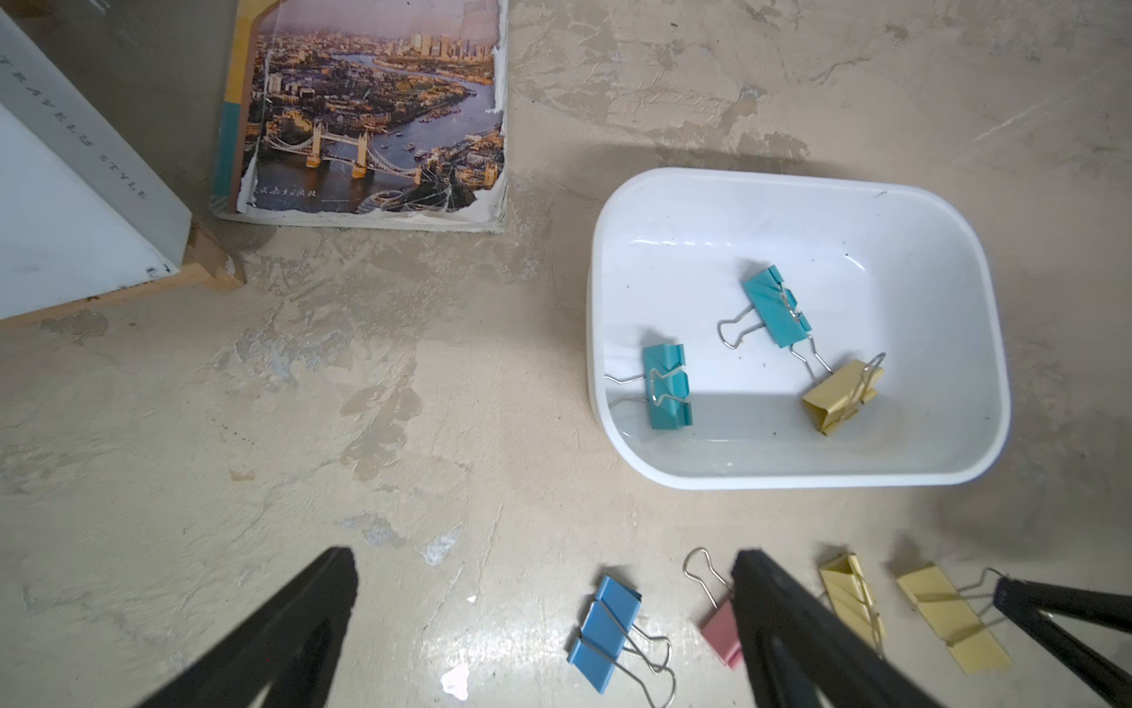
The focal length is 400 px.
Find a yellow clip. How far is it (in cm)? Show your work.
Position in the image: (839, 396)
Opposite edges: (812, 418), (880, 367)
Size in the image = √((880 - 812)² + (418 - 367)²) = 85 px
Physical size ≈ 5.4 cm
Distance from the camera = focal length · physical size / size in the image = 400 · 5.4 / 85 = 25.4 cm
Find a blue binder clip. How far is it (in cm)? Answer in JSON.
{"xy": [670, 409], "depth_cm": 24.7}
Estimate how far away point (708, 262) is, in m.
0.278
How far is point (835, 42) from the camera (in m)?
0.322
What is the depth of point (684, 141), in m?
0.292
